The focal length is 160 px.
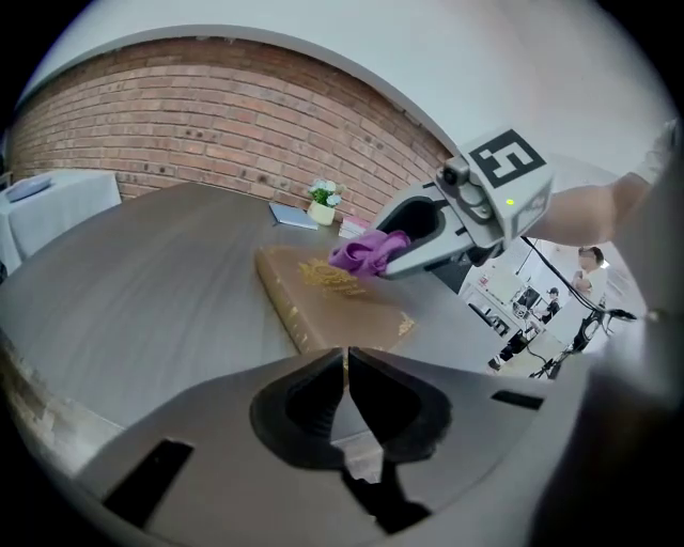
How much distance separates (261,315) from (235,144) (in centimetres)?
74.8

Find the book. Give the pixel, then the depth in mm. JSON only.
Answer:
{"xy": [321, 294], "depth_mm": 189}

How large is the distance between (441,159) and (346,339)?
45.06 inches

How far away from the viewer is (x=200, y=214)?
30.9 cm

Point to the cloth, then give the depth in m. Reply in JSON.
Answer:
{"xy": [369, 250], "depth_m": 0.158}

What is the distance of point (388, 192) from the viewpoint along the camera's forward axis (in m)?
0.824

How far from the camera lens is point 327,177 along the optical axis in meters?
0.696

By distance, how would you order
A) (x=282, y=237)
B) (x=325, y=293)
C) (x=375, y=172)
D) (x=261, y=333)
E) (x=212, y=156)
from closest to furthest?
(x=261, y=333) < (x=325, y=293) < (x=282, y=237) < (x=212, y=156) < (x=375, y=172)

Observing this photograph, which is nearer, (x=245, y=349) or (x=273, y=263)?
(x=245, y=349)

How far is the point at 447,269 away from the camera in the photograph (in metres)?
1.034

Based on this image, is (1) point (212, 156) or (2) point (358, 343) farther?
(1) point (212, 156)

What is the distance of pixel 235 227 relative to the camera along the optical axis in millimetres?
336

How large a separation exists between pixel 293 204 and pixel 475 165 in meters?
0.740

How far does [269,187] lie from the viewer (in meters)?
0.640

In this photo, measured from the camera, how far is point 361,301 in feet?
0.690

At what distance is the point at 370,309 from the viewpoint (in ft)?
0.666

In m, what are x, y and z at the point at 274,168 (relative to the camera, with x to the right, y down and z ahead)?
(-0.305, -0.445, 0.603)

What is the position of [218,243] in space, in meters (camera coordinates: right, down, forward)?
(-0.233, -0.050, 0.253)

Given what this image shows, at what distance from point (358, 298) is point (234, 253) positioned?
0.741ft
